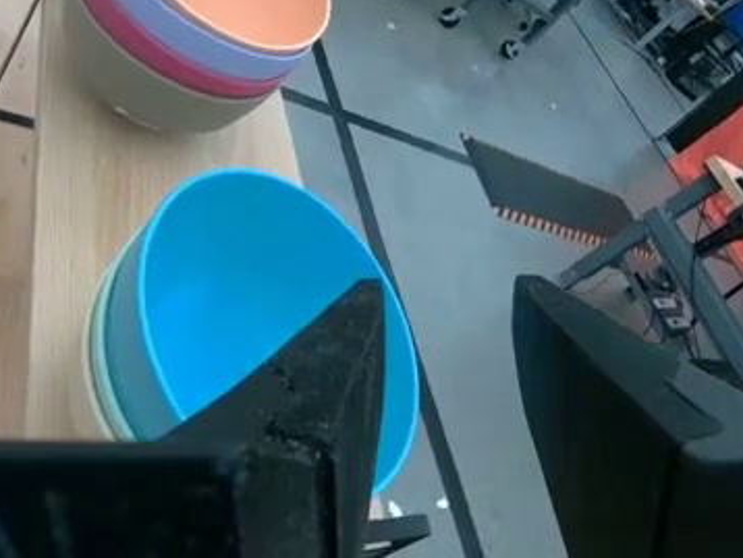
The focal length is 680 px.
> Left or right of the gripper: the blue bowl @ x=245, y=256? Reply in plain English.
In this image, the blue bowl @ x=245, y=256 sits on the gripper's left.
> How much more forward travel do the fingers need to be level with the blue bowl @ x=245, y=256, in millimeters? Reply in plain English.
The approach-axis offset between the TCP and the blue bowl @ x=245, y=256 is 202 millimeters.
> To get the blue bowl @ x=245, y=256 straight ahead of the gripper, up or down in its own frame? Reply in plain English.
In the gripper frame, pointing straight at the blue bowl @ x=245, y=256 requires the gripper to move down.
